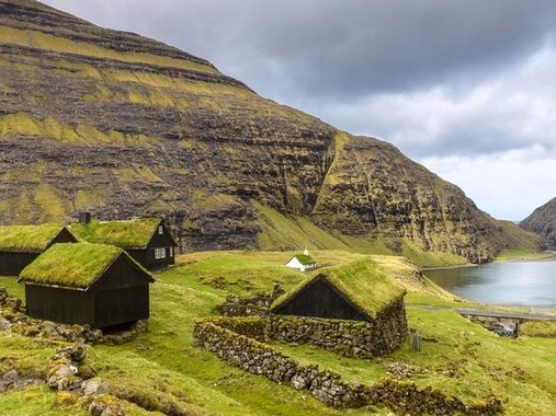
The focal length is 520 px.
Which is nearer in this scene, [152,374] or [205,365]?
[152,374]

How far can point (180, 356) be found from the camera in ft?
93.5

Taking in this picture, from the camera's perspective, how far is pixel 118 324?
3239 centimetres

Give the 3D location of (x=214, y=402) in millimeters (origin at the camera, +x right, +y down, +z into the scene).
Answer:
(-2583, 7904, 20871)

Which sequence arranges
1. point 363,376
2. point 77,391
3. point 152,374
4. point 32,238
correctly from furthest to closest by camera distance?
1. point 32,238
2. point 363,376
3. point 152,374
4. point 77,391

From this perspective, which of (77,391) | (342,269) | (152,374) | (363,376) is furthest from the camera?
(342,269)

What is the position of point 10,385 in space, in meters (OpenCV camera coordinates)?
(-9.15, 6.10, 17.44)

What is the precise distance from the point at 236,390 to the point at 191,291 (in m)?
25.0

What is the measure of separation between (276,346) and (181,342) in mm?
5832

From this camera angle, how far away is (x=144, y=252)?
6411 cm

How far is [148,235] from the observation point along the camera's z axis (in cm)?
6480

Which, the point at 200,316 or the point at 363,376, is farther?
the point at 200,316

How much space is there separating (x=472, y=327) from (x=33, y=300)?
1682 inches

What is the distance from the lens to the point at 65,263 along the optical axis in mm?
33379

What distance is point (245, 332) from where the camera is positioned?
31104 millimetres

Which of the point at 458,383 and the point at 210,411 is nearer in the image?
the point at 210,411

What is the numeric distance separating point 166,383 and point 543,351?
3580 cm

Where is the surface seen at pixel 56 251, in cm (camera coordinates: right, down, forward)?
(-1528, 300, 3526)

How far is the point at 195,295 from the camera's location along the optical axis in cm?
4710

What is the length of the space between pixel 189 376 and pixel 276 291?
26.4 meters

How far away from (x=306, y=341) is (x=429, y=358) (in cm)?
829

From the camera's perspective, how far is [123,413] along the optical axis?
1395 centimetres

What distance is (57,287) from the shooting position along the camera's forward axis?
104 ft
